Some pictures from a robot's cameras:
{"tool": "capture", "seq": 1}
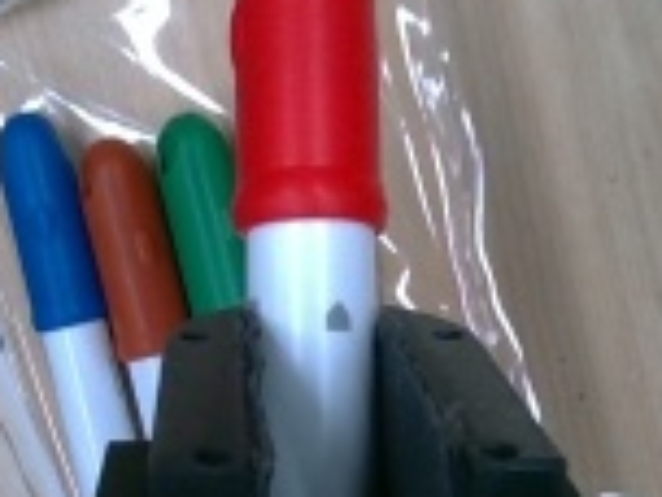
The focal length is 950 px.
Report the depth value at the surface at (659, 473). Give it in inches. 7.9
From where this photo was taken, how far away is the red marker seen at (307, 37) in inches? 4.5
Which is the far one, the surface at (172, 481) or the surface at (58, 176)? surface at (58, 176)
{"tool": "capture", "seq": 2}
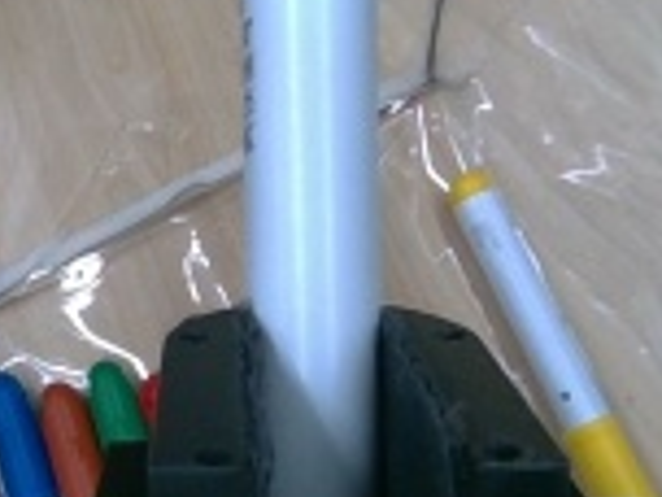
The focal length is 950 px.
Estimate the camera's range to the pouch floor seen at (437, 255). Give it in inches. 12.7
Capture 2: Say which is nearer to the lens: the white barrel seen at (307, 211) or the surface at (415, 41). white barrel seen at (307, 211)
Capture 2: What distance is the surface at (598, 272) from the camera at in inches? 12.6
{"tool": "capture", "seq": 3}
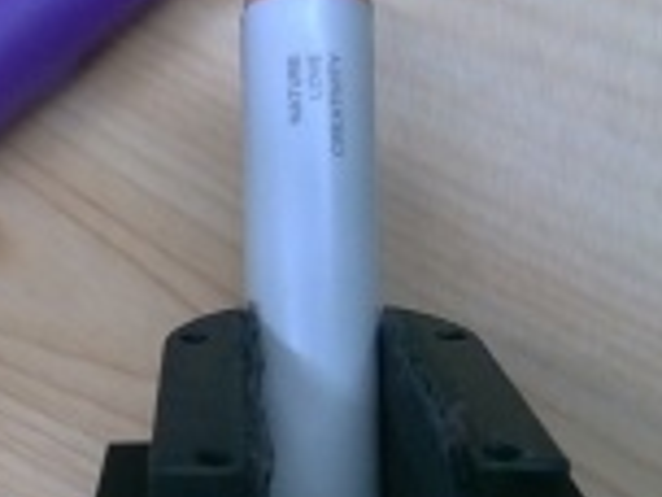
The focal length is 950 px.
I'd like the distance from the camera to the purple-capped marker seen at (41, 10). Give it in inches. 5.0
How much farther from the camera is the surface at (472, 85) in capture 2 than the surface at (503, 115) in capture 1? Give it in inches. 5.4
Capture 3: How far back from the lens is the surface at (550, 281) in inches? 5.1
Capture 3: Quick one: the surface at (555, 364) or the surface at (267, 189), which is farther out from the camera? surface at (555, 364)
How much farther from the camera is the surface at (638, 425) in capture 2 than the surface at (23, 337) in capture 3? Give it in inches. 7.0
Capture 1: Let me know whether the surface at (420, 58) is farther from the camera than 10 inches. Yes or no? No.
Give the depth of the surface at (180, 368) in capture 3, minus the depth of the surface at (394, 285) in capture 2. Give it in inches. -9.1
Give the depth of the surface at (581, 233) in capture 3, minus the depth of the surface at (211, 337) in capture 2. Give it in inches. 1.0
